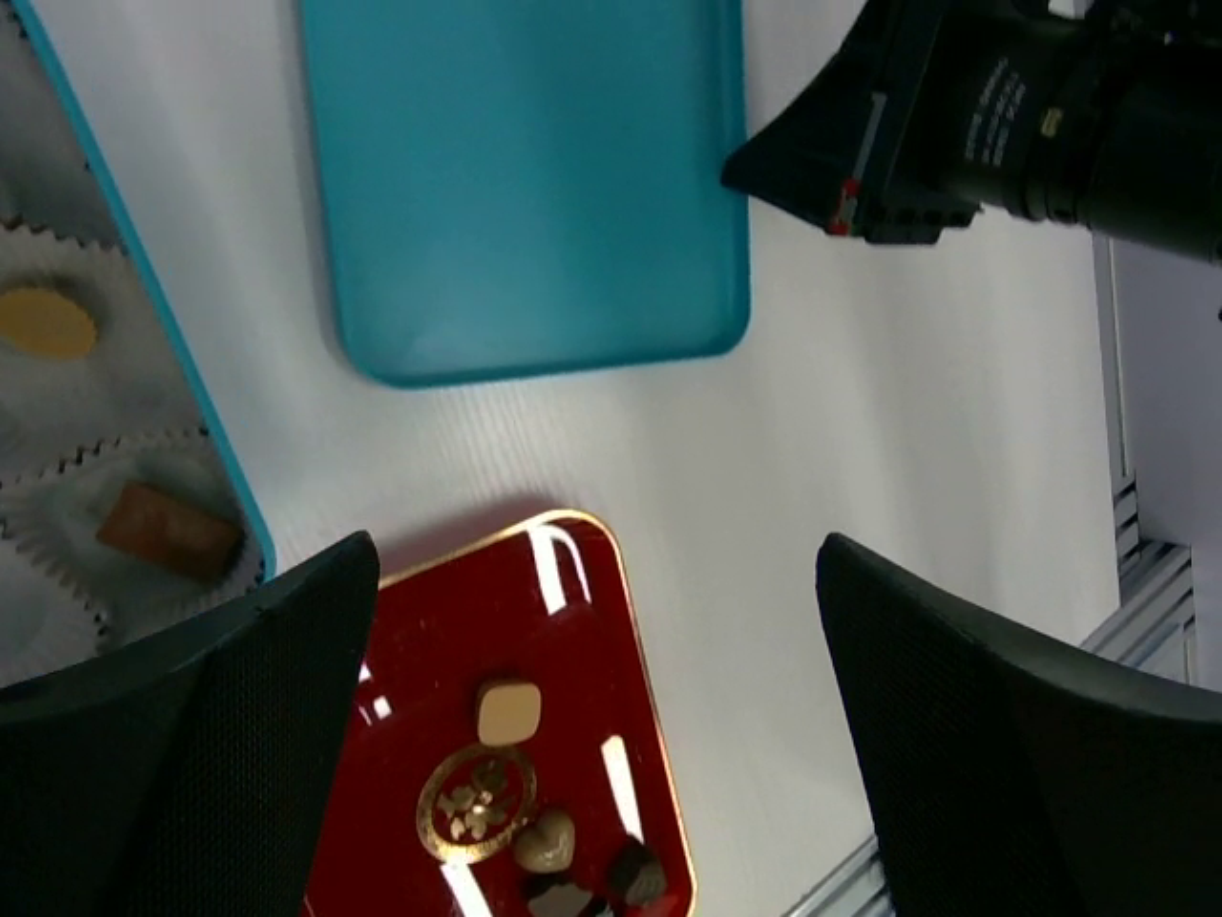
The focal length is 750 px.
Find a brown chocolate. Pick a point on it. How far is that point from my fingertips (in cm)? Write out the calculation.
Where the fingertips would meet: pixel (596, 554), depth ~ 14.9 cm
Brown chocolate: pixel (149, 526), depth ~ 23.6 cm
Ahead = object depth - fingertip depth = 23.6 - 14.9 = 8.7 cm
Right of the fingertips ~ -14.4 cm
Down from the fingertips ~ 0.2 cm
Total distance = sqrt(ahead**2 + right**2 + down**2) = sqrt(8.7**2 + (-14.4)**2 + 0.2**2) = 16.8 cm
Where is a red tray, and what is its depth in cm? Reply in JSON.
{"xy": [531, 602], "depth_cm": 32.7}
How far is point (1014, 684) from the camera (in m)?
0.08
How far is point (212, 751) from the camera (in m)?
0.09
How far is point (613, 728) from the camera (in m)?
0.36
